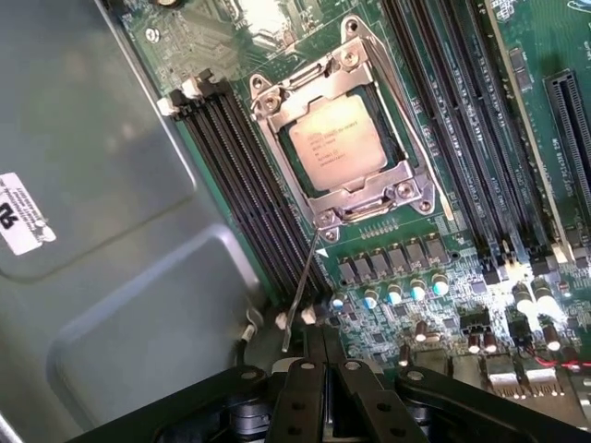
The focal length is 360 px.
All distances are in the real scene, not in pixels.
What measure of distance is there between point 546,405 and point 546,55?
0.170 meters

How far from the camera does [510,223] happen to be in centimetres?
17.6

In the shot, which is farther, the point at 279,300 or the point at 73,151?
the point at 279,300

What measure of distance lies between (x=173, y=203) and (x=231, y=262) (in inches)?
2.24

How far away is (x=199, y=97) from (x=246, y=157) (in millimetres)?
41

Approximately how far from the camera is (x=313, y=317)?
225mm

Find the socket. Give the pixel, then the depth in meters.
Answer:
[268, 101], 0.193 meters

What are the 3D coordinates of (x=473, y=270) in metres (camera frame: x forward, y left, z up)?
(0.195, -0.096, -0.024)

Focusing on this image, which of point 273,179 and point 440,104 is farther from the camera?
point 273,179

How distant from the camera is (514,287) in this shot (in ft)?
0.622

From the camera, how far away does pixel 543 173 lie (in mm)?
154

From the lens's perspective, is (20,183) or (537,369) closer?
(20,183)

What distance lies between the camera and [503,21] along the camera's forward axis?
14.9cm

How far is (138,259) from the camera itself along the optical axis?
17.9 cm

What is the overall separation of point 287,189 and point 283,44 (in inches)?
3.06

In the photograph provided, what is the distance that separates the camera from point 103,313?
156 millimetres

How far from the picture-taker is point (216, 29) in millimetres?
193

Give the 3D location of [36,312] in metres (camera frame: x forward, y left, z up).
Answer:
(0.135, 0.097, -0.033)

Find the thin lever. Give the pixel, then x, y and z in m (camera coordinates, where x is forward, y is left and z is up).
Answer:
(300,286), at (0.217, -0.003, -0.036)
